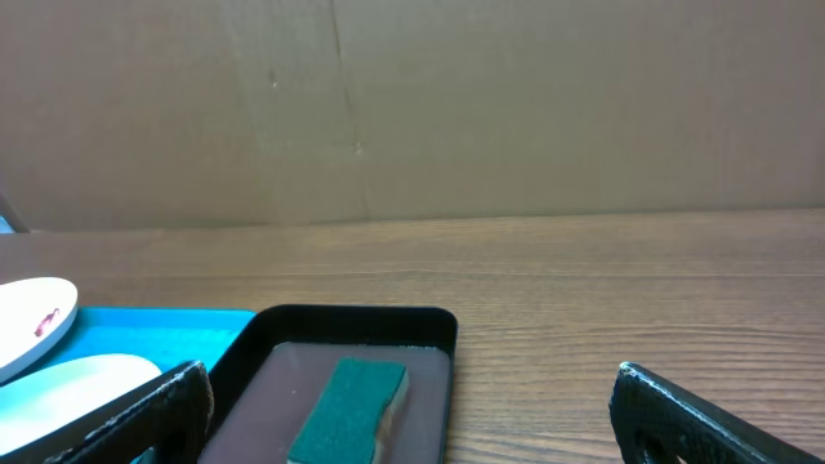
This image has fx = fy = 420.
If you counted objects on each side of the photo's vertical midline, which side's count, left or right, would include the white plate at (x=56, y=395)? Answer in JSON.
=> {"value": "left"}
If someone blew on the white plate at (x=56, y=395) from the side facing away from the middle of the photo, which way would it drift in the image, left or right? Answer in JSON.
=> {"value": "right"}
